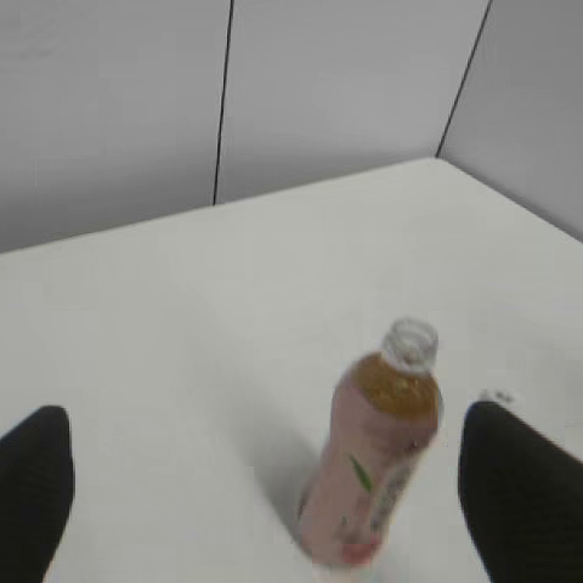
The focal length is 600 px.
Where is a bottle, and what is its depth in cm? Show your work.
Location: (388, 403)
Endpoints: (330, 430), (419, 457)
Apparent size = √((419 - 330)² + (457 - 430)²) = 93 px
True size ≈ 5.2 cm
Distance from the camera = focal length × true size / apparent size = 600 × 5.2 / 93 = 33.5 cm
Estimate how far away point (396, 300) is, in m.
0.676
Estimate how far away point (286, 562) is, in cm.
41.7
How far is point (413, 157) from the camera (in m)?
0.983
